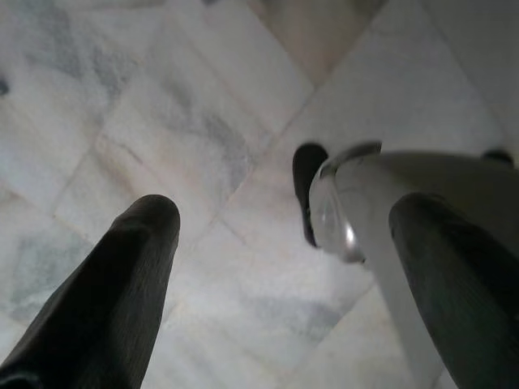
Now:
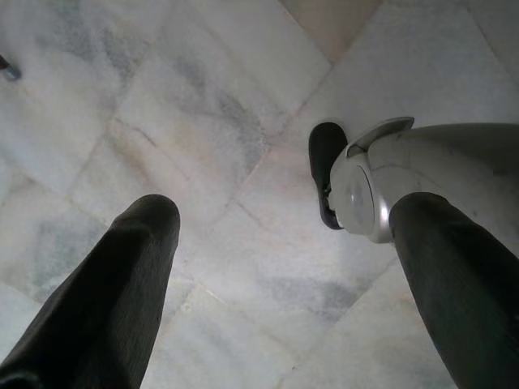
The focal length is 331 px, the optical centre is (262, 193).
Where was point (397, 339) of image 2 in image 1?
[380, 360]
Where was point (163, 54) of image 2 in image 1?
[151, 73]
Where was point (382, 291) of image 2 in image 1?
[365, 311]
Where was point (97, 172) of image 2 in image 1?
[82, 187]
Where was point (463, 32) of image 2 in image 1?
[440, 60]
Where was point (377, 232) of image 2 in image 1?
[345, 253]
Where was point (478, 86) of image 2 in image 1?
[456, 111]
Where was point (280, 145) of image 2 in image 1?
[264, 164]
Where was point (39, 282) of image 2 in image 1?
[17, 299]
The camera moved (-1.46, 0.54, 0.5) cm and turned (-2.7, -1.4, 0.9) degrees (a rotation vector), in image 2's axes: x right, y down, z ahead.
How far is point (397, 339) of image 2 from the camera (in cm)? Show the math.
Same point in image 1: (380, 360)
Lens distortion: small
Without the rotation = (380, 360) rotated by (2.7, 1.4, -0.9) degrees = (389, 340)
Parallax in x = 389 - 397 = -8 px, too small to triangulate
Estimated depth: about 64.7 cm
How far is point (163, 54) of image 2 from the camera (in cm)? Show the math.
Same point in image 1: (151, 73)
Lens distortion: small
Without the rotation = (151, 73) rotated by (2.7, 1.4, -0.9) degrees = (156, 58)
Parallax in x = 156 - 163 = -7 px, too small to triangulate
Estimated depth: about 57.3 cm
